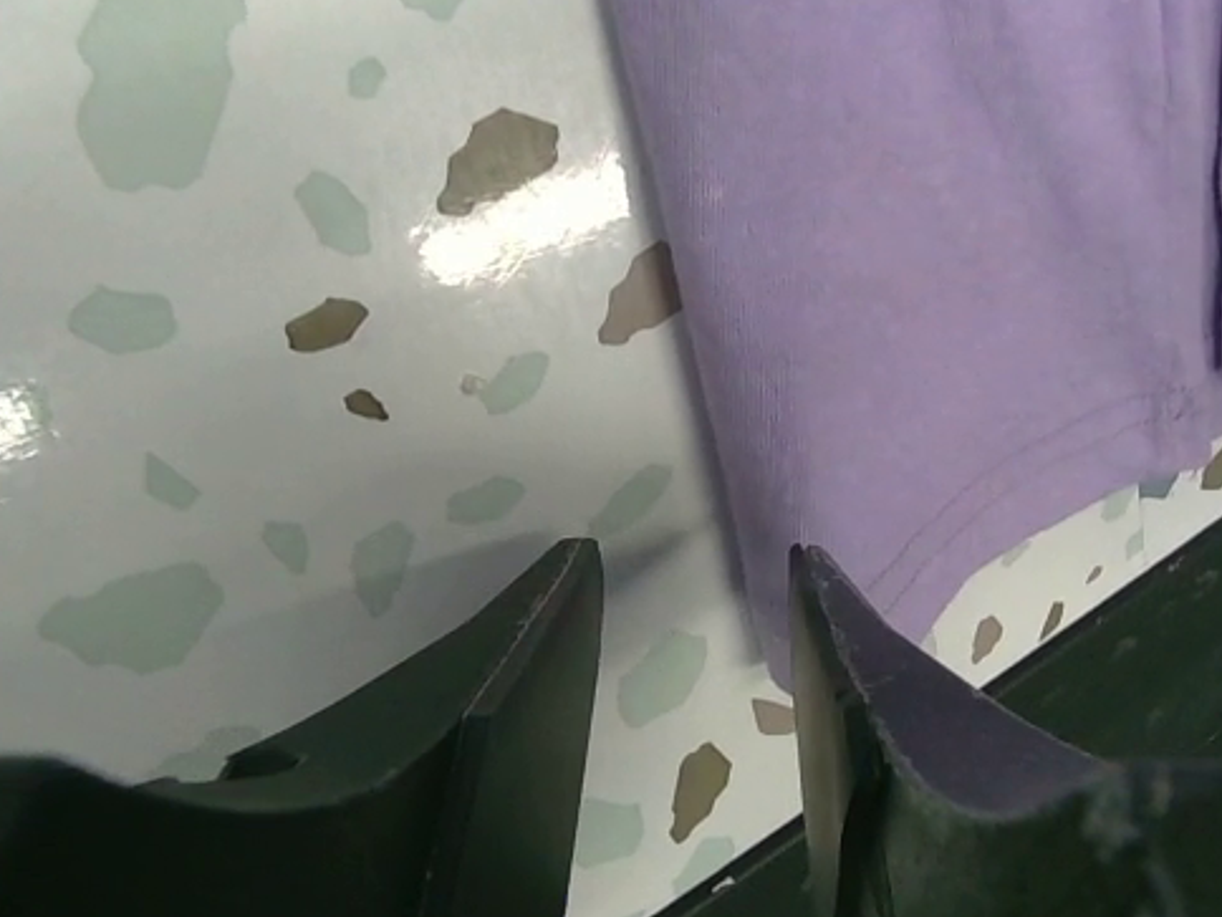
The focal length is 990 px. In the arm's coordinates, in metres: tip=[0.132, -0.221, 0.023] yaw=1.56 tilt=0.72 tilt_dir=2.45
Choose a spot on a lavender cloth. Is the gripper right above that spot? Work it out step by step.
Lavender cloth: at (917, 16)
Spot straight below the gripper: (646, 519)
Error right in the image ≈ 0.050 m
Error up in the image ≈ 0.080 m
Image right, in the arm's axes = (cos(yaw), sin(yaw)) = (cos(1.56), sin(1.56)) = (0.011, 1.000)
Image up, in the arm's axes = (-sin(yaw), cos(yaw)) = (-1.000, 0.011)
Move = error right × image right + error up × image up = 0.050 × (0.011, 1.000) + 0.080 × (-1.000, 0.011) = (-0.079, 0.051) m
Target = tip + move = (0.132, -0.221) + (-0.079, 0.051) = (0.053, -0.170) m
Length of the move = √((-0.079)² + 0.051²) = 0.094 m
Lined up (within 0.02 m)? 0.094 ≥ 0.02, so no
